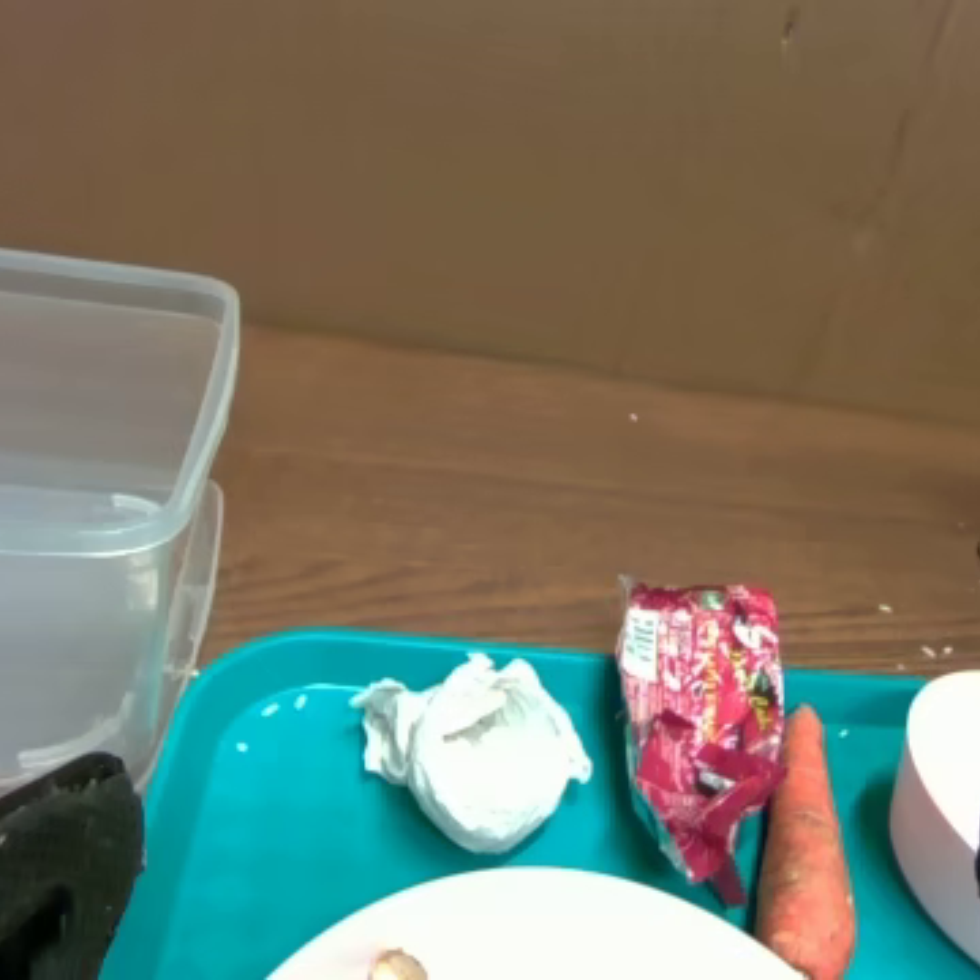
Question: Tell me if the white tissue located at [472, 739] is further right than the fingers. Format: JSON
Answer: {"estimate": false}

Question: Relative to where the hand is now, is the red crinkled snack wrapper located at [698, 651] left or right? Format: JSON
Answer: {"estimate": "right"}

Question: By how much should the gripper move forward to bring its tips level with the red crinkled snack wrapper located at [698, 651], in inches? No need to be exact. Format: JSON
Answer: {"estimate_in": 8}

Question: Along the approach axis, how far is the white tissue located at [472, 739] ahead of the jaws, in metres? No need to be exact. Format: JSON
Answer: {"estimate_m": 0.15}

